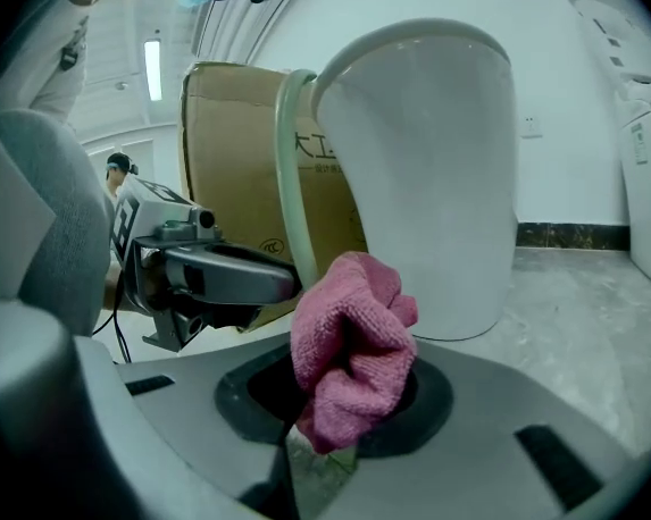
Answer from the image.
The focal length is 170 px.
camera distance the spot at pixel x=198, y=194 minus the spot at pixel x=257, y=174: -6.5 cm
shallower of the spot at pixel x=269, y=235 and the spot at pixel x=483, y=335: the spot at pixel x=483, y=335
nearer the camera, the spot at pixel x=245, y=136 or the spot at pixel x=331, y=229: the spot at pixel x=245, y=136
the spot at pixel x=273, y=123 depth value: 34.6 cm
